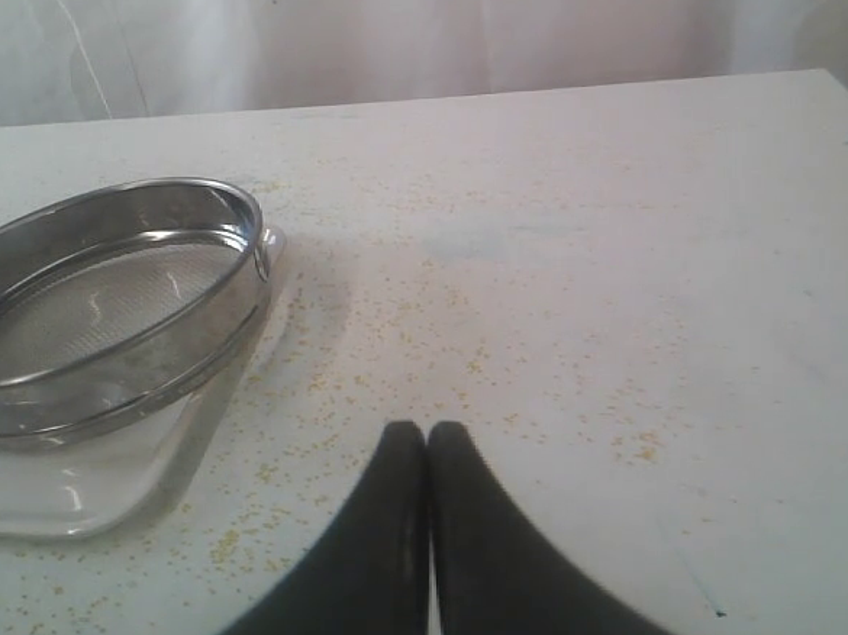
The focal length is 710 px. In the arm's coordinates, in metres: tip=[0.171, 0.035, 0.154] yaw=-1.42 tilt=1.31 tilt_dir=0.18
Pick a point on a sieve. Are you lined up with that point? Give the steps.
Sieve: at (109, 302)
Where the gripper would land if lowered vertically: below the image
Offset right in the image ~ -0.213 m
Offset up in the image ~ 0.297 m
Image right, in the arm's axes = (cos(yaw), sin(yaw)) = (cos(-1.42), sin(-1.42)) = (0.150, -0.989)
Image up, in the arm's axes = (-sin(yaw), cos(yaw)) = (0.989, 0.150)
Move = offset right * image right + offset up * image up = -0.213 * (0.150, -0.989) + 0.297 * (0.989, 0.150) = (0.262, 0.255) m
Goal = tip + move = (0.171, 0.035) + (0.262, 0.255) = (0.433, 0.290) m
Distance to move = sqrt(0.262**2 + 0.255**2) = 0.366 m
Lined up (within 0.02 m)? 0.366 >= 0.02, so no
